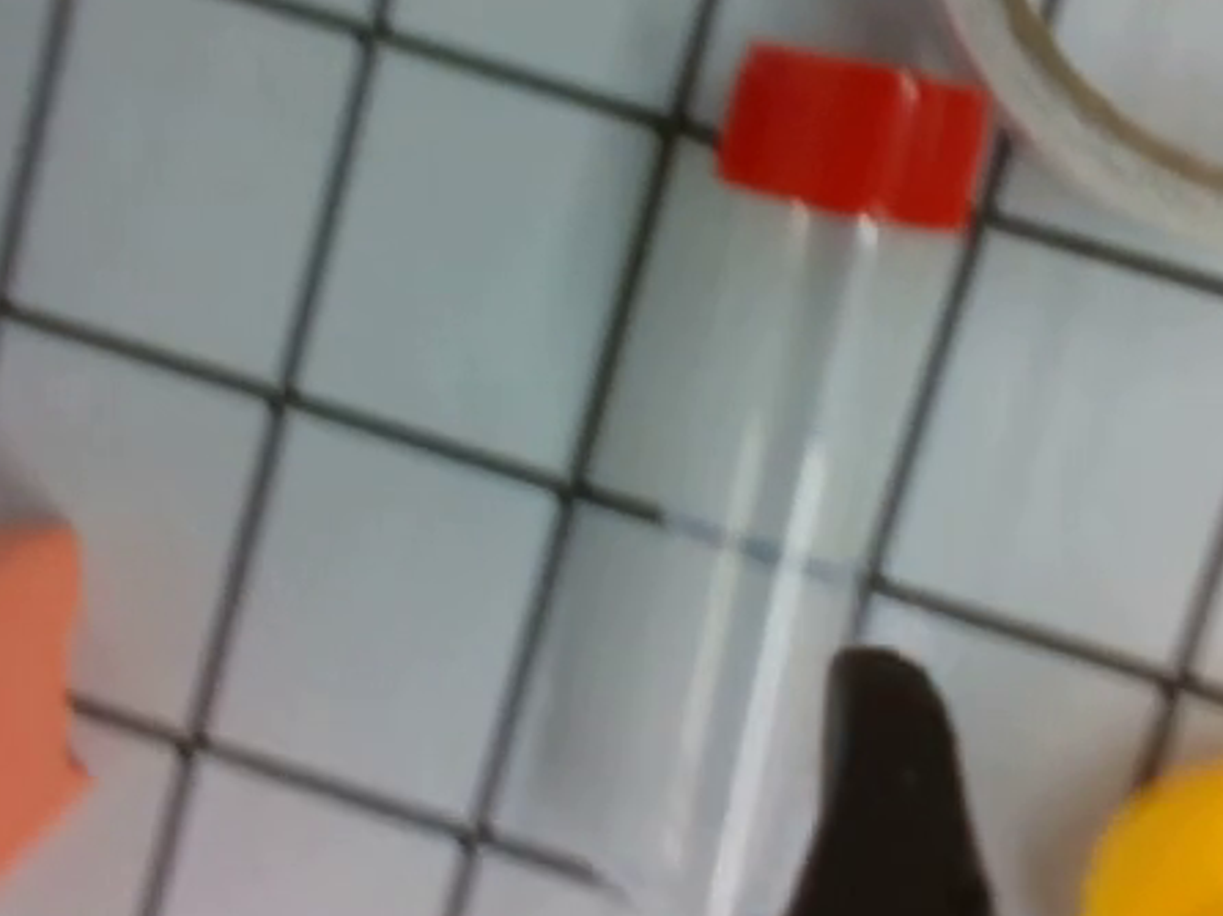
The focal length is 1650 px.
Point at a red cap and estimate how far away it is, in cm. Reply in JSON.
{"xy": [837, 135], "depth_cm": 17.7}
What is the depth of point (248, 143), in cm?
21.0
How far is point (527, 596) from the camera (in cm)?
21.3
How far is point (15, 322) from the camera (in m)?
0.216
